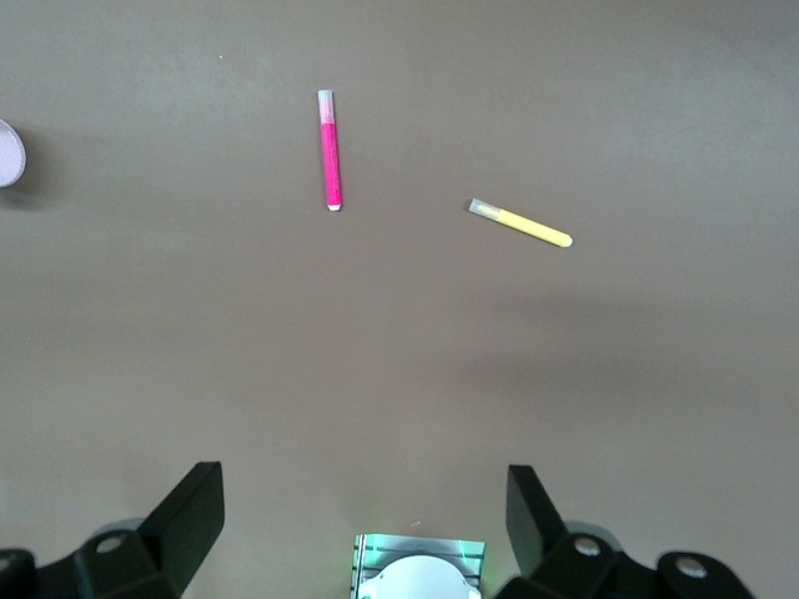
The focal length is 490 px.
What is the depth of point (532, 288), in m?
0.61
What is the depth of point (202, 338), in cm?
62.4
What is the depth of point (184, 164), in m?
0.56
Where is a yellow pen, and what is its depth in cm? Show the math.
Location: (521, 225)
Endpoints: (470, 204), (572, 244)
Size in pixels = √((572 − 470)² + (244 − 204)²) = 110 px
Real size ≈ 13.5 cm
Depth = focal length × real size ÷ size in pixels = 490 × 13.5 ÷ 110 = 60.1 cm
